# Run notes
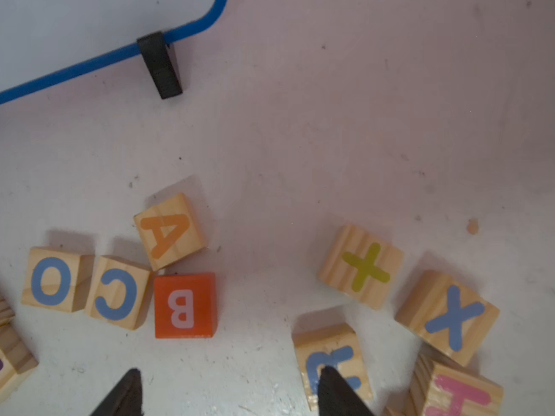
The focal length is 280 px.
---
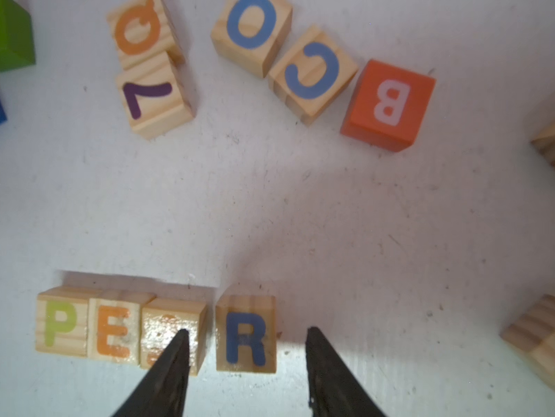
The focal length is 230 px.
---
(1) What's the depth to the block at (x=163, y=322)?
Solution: around 11.1 centimeters
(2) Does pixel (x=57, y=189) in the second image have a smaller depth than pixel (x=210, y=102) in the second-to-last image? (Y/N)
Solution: Y
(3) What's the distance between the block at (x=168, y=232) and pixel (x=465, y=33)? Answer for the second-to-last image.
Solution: around 19.6 centimeters
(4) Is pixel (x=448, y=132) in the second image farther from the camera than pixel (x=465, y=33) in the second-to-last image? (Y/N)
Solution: N
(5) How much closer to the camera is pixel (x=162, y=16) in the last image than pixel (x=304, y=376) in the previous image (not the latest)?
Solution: 2.6 centimeters
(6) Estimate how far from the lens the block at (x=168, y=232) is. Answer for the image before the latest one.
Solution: around 14.3 centimeters
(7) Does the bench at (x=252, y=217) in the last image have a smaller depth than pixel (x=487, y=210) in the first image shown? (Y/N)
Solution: Y
